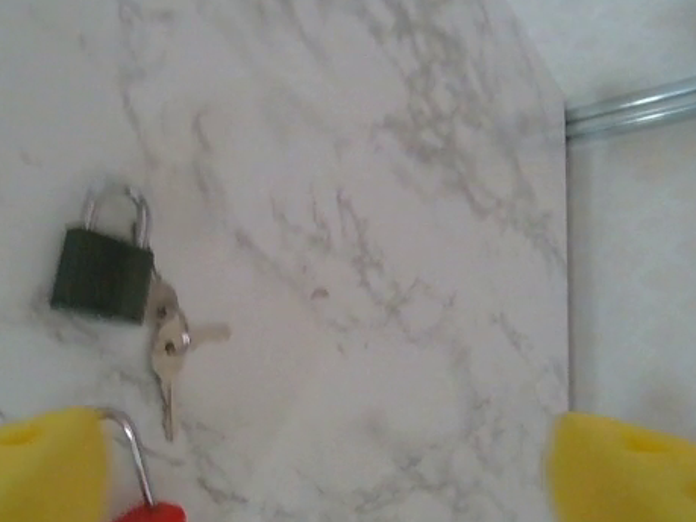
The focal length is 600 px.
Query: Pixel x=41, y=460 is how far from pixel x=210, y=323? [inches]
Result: ~6.7 in
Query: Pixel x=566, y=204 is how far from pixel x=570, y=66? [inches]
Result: ~6.7 in
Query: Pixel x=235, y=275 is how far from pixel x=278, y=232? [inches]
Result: ~1.4 in
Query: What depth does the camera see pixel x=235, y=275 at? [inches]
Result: ~10.3 in
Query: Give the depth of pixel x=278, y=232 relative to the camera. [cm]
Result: ~28.7 cm
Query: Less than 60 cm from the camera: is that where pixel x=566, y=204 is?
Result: no
